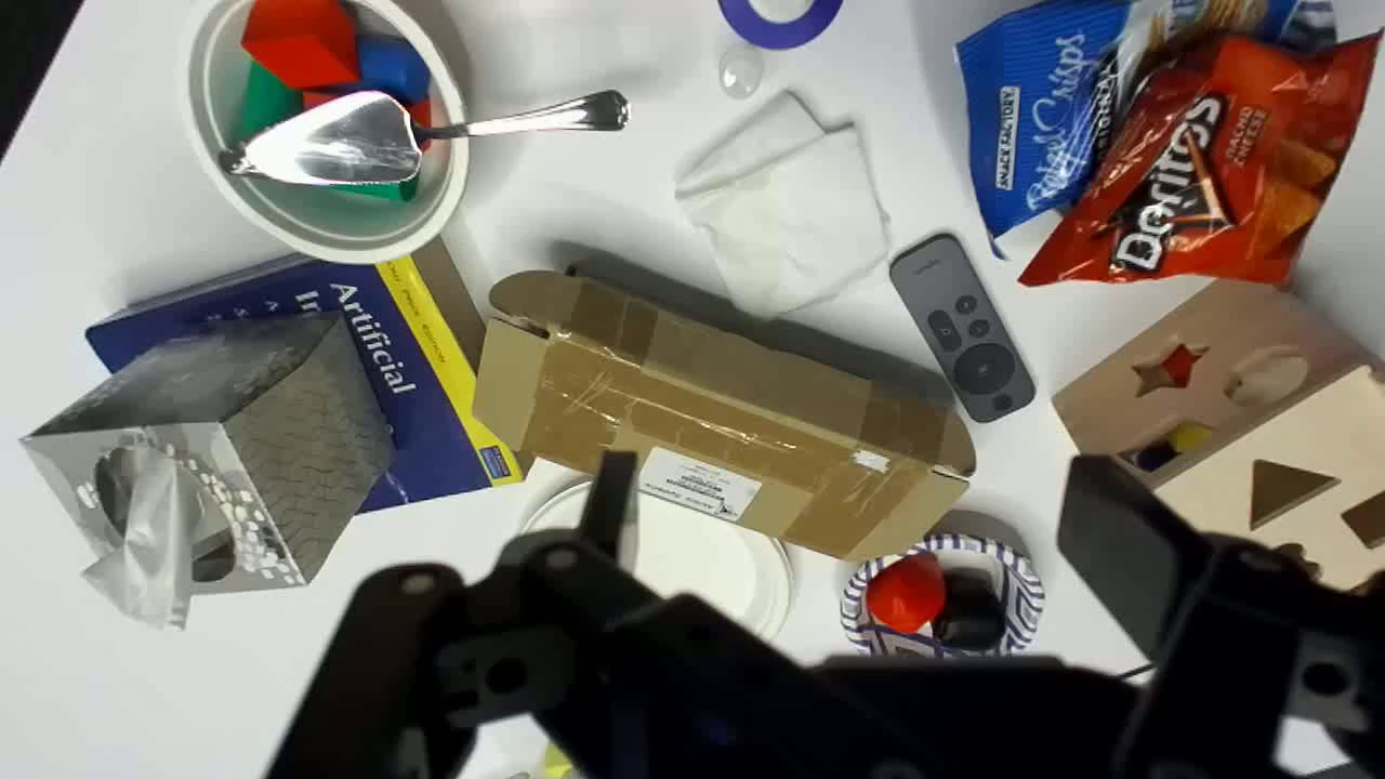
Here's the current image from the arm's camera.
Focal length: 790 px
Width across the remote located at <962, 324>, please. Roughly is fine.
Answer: 2in
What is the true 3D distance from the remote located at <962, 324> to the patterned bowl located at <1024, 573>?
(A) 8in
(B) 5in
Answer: A
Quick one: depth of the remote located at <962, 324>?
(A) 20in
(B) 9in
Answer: A
